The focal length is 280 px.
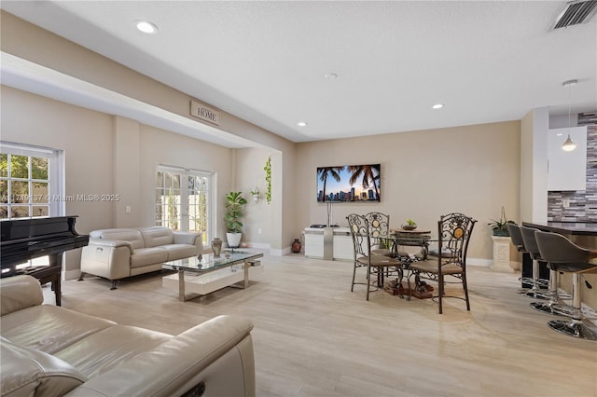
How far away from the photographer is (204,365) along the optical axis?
1.00m

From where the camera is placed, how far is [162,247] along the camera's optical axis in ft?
15.4

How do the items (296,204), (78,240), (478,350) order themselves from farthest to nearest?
(296,204), (78,240), (478,350)

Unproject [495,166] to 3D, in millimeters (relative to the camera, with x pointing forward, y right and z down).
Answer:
(5184, 3635, -593)

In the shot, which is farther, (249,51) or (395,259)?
(395,259)

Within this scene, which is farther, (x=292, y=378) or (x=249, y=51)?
(x=249, y=51)

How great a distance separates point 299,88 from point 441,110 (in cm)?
242

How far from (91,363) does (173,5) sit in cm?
235

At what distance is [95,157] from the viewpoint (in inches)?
182

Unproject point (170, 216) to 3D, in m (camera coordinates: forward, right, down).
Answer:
(6.17, -2.81, 0.40)

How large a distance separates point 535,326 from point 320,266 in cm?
315

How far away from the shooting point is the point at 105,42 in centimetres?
255

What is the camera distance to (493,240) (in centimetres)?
493

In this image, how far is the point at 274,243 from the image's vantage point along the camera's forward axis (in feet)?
21.1

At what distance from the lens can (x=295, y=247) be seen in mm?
6590

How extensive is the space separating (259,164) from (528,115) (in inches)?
218

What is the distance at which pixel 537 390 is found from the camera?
1785mm

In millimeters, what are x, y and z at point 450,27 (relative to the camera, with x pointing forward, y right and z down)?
(2354, 1268, -1432)

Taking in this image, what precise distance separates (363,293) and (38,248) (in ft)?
11.9

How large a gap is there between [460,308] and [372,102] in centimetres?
292

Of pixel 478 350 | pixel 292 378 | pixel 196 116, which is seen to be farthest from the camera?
pixel 196 116

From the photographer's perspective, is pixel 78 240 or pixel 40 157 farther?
pixel 40 157

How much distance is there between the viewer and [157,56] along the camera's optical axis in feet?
9.26
